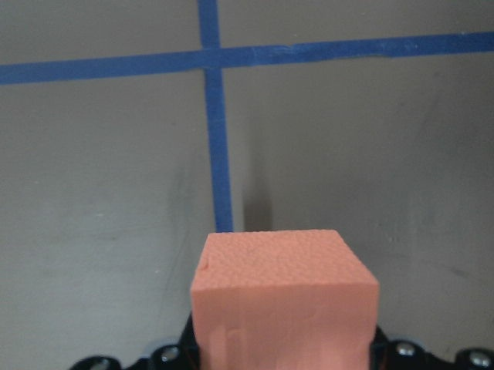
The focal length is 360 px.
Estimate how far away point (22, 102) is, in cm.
19.3
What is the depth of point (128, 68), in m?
0.191
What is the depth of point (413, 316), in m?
0.211
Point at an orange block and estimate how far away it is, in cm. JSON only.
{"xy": [285, 300], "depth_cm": 10.6}
